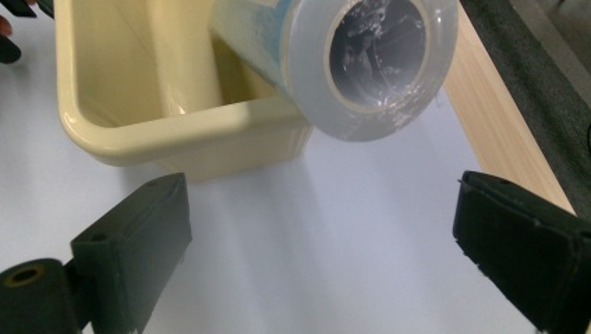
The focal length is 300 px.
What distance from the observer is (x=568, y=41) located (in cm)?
124.4

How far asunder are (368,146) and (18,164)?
35.4 centimetres

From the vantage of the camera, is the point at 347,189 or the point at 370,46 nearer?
the point at 370,46

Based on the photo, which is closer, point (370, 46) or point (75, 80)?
point (370, 46)

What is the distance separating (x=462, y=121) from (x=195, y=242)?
0.333 meters

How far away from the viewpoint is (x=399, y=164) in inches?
12.82

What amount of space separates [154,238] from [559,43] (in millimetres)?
1700

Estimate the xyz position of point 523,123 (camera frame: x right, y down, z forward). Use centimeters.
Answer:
(28.5, -5.4, 37.5)

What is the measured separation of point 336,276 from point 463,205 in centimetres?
22.3

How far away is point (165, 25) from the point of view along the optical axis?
0.355 m

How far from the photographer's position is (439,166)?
0.329 m

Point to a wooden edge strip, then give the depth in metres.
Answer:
(502, 139), 0.365 metres

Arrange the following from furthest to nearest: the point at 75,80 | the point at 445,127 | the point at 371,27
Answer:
the point at 445,127, the point at 75,80, the point at 371,27

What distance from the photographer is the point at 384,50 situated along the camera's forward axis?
100mm

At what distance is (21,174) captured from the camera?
29.4 centimetres

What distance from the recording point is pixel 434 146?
0.335 meters

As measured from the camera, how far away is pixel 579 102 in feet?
3.810

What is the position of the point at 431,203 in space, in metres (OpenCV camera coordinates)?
(0.142, 0.039, 0.315)
